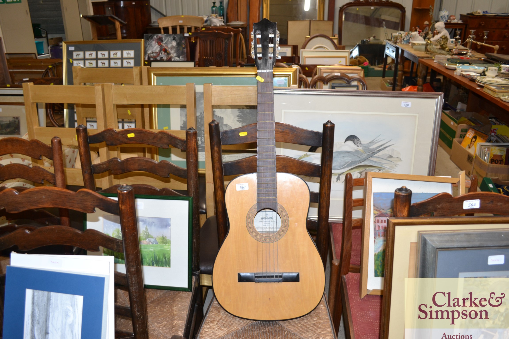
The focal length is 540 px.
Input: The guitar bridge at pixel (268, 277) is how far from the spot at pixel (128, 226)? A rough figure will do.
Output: About 2 ft
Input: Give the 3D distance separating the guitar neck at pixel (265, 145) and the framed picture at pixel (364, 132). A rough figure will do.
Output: About 2 ft
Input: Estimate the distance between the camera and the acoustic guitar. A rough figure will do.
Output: About 6 ft
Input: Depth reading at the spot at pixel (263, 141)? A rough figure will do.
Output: About 6 ft
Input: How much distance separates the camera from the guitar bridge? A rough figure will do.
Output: About 6 ft
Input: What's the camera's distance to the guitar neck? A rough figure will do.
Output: About 6 ft
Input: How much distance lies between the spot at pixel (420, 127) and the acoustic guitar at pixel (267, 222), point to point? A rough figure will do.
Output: About 3 ft
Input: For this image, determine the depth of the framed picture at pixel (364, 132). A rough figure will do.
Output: About 7 ft
